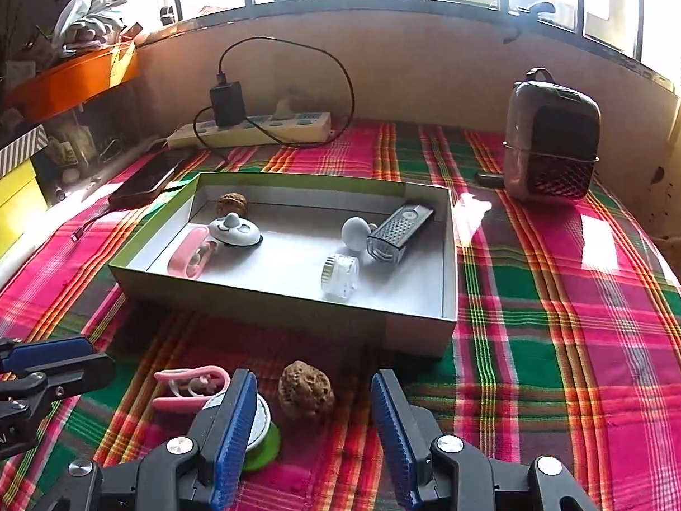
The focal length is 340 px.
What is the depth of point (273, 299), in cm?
19.5
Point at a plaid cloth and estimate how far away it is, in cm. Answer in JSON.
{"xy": [578, 355], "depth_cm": 18.0}
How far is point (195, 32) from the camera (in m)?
0.462
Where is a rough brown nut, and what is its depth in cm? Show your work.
Pixel: (305, 388)
Edges: (302, 361), (308, 418)
Apparent span = √((308 - 302)² + (418 - 361)²) = 57 px
Real span ≈ 2.8 cm
Depth = focal length × real span / apparent span = 340 × 2.8 / 57 = 16.7 cm
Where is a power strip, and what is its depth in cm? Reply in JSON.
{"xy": [311, 125], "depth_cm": 43.9}
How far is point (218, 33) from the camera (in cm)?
46.1
